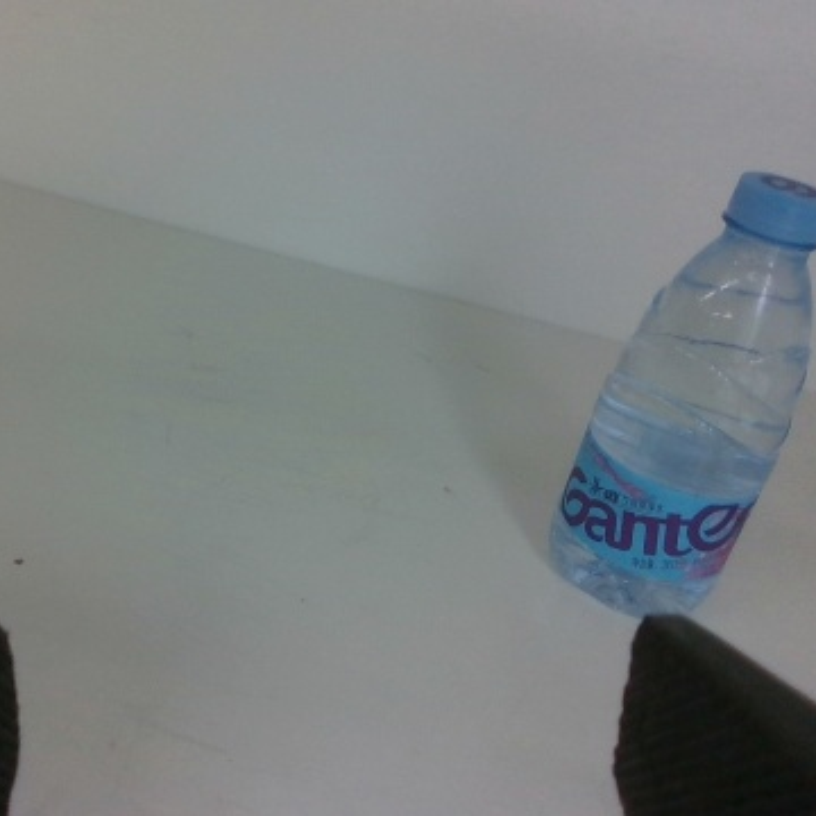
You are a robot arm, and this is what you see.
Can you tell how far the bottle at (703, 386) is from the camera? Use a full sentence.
Judging by eye, the bottle at (703, 386) is 34.8 centimeters from the camera.

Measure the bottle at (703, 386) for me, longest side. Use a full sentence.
Measured end to end, the bottle at (703, 386) is approximately 16.4 centimeters.

